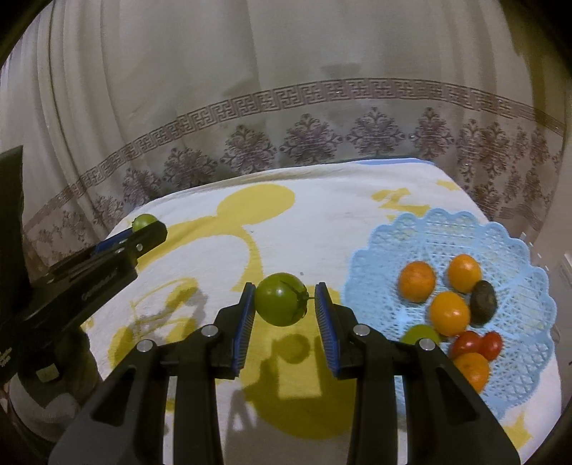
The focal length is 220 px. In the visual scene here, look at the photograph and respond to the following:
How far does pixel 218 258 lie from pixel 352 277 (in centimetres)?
20.2

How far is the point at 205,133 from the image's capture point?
0.458m

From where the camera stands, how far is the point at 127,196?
1.788 ft

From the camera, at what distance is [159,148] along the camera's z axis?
19.33 inches

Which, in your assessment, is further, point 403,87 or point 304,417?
point 403,87

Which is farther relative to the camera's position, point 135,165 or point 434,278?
point 135,165

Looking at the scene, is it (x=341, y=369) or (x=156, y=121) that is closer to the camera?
(x=341, y=369)

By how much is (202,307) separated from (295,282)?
17.7cm

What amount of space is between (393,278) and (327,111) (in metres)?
0.391

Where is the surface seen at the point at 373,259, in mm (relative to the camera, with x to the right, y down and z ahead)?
(82, 22, 188)

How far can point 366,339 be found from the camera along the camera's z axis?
0.234ft

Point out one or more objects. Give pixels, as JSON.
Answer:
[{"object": "blue basket", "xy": [515, 250]}]

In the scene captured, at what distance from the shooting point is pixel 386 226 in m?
0.198

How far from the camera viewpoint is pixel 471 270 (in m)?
0.152

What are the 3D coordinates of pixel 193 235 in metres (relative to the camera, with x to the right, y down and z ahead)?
(-0.154, 0.001, 0.354)

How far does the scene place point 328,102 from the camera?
0.412 m

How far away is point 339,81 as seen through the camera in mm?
378

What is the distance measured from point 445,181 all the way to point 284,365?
1.299 feet
